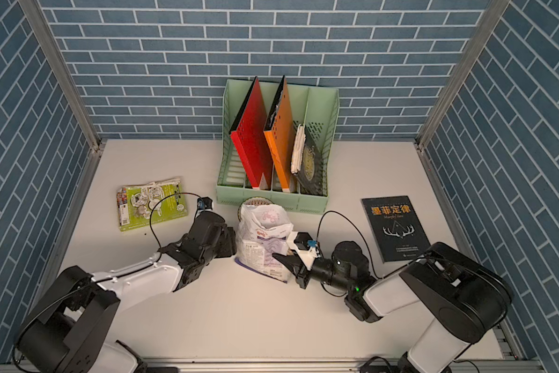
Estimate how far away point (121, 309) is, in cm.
50.9
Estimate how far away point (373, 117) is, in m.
1.198
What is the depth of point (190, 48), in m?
0.988
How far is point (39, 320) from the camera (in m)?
0.454
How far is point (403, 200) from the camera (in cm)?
106.7
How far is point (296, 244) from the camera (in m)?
0.759
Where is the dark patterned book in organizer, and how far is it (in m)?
(311, 180), 0.995 m
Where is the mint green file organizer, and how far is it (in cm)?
(317, 106), 105.0 cm
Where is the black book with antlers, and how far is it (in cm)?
(399, 236), 98.5 cm
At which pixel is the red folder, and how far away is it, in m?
(251, 141), 0.864 m
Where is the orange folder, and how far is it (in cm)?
(281, 143), 92.5 cm
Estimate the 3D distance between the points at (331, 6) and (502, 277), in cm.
83.7
